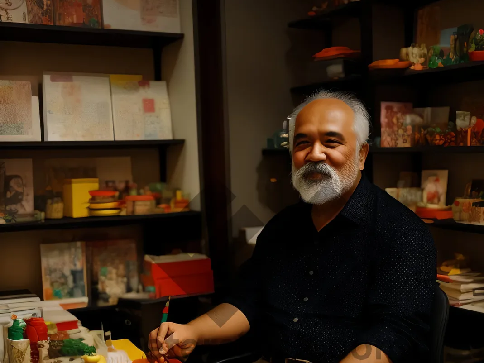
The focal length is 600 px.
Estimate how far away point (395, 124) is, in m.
3.082
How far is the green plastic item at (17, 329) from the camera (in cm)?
172.9
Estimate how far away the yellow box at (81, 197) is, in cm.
315.2
